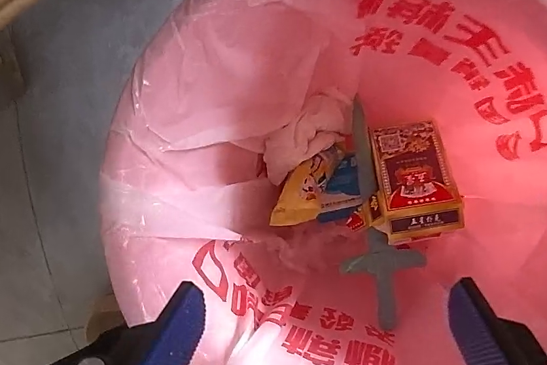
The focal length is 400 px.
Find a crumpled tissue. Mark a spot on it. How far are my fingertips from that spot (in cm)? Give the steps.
Where the fingertips would meet: pixel (329, 289), depth: about 13.1 cm
Crumpled tissue: pixel (304, 137), depth: about 32.9 cm
Ahead = object depth - fingertip depth = 32.9 - 13.1 = 19.8 cm
Right of the fingertips: about -2.1 cm
Down from the fingertips: about -7.4 cm
Total distance = sqrt(ahead^2 + right^2 + down^2) = sqrt(19.8^2 + (-2.1)^2 + (-7.4)^2) = 21.2 cm
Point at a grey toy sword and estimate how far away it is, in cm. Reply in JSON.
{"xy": [383, 281], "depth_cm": 30.4}
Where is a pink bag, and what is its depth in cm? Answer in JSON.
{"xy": [212, 130], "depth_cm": 22.9}
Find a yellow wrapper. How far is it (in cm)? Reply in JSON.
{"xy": [304, 196], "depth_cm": 30.7}
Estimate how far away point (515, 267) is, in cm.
24.4
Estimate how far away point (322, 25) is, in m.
0.215
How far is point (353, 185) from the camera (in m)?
0.337
